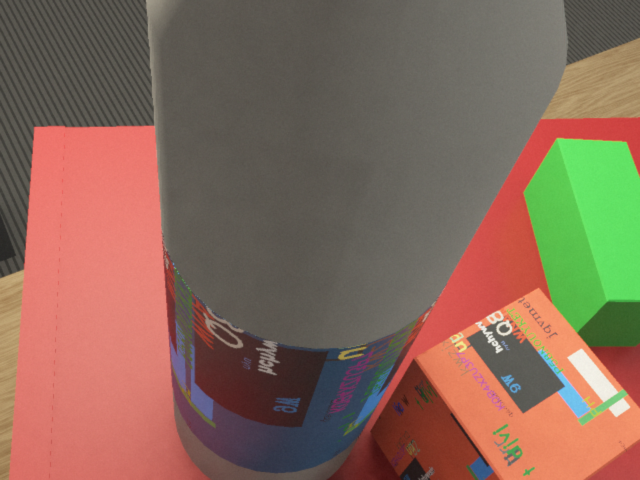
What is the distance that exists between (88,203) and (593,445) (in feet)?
0.892

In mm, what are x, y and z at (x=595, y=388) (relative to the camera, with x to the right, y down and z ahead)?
(104, 56, 277)

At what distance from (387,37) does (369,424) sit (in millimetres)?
257

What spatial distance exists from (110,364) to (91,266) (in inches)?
2.17

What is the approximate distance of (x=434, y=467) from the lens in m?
0.296

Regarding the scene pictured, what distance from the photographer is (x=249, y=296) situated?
177 millimetres

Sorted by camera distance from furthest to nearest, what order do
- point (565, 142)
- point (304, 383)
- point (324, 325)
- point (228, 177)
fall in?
point (565, 142) → point (304, 383) → point (324, 325) → point (228, 177)

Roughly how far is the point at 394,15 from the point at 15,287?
0.855 metres

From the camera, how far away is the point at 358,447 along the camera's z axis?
0.339m

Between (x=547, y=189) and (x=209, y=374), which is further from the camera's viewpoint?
(x=547, y=189)

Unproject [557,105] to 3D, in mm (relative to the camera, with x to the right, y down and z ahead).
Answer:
(384, -218, 1187)

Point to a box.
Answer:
(590, 237)

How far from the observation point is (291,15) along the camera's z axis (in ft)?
0.390

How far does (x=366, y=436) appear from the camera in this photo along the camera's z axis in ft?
1.122

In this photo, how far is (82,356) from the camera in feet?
1.128

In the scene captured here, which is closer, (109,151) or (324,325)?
(324,325)

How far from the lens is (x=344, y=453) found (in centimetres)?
30.5

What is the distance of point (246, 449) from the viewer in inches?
10.55
